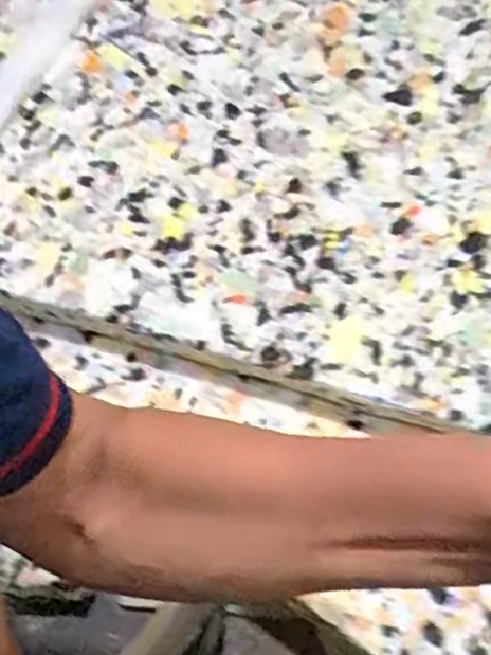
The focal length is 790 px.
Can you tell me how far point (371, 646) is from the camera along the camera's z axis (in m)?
0.521

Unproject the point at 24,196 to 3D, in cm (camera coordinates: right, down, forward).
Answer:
(-16.7, -9.9, 62.6)

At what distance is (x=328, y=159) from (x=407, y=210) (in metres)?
0.074

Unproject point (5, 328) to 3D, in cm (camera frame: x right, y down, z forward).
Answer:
(-9.3, 0.1, 31.7)

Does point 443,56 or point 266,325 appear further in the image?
point 443,56

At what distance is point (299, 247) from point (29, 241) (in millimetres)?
203

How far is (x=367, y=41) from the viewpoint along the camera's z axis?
0.648 m

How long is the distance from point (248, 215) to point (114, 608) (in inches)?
13.85

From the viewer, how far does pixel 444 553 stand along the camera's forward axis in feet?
0.851

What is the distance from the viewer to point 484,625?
537mm

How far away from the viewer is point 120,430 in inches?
13.56

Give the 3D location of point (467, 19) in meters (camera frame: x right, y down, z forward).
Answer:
(0.180, -0.249, 0.639)

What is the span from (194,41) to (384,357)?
0.312 metres

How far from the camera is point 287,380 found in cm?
57.0

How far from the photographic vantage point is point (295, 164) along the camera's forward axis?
2.020 ft

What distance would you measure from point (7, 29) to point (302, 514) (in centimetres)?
58.4

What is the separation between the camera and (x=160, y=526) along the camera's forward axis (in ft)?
1.071

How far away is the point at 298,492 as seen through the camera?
11.45 inches

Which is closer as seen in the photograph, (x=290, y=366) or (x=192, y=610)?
(x=290, y=366)

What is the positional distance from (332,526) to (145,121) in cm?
44.2

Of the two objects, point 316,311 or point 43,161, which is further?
point 43,161
